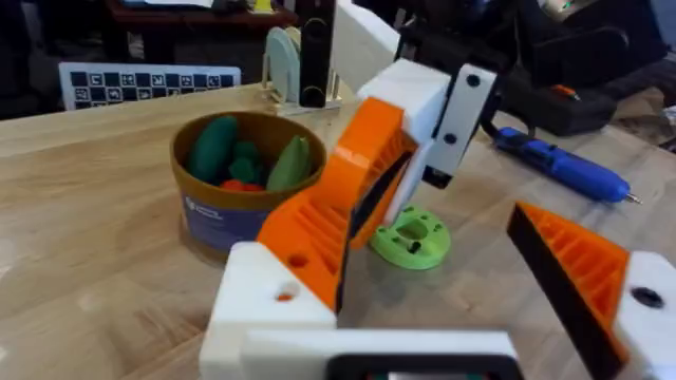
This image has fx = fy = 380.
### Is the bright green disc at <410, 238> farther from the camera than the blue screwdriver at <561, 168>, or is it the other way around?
I'd go with the blue screwdriver.

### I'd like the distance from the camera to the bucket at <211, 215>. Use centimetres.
Roughly 30.7 cm.

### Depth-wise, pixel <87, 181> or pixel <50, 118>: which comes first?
Pixel <87, 181> is closest.

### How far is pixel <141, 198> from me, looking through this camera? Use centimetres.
Pixel <141, 198> sits about 40.4 cm away.

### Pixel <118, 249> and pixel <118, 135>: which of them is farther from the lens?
Looks like pixel <118, 135>.

